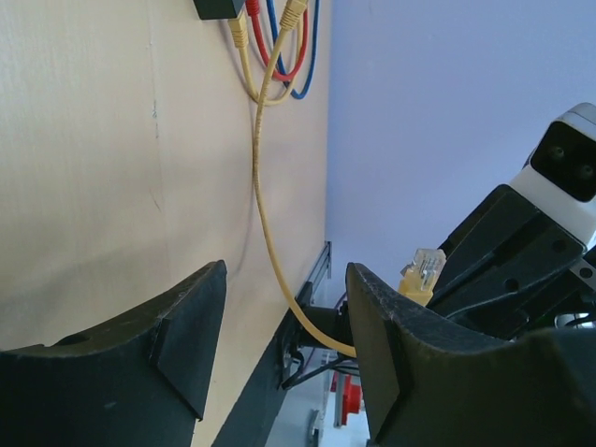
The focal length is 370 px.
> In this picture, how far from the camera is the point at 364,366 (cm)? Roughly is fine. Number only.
11
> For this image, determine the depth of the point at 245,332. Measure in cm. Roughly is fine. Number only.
36
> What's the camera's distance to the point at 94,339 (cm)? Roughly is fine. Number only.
7
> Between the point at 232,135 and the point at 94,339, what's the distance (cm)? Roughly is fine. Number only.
24
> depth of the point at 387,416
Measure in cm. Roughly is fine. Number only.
8
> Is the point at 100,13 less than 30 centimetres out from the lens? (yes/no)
yes
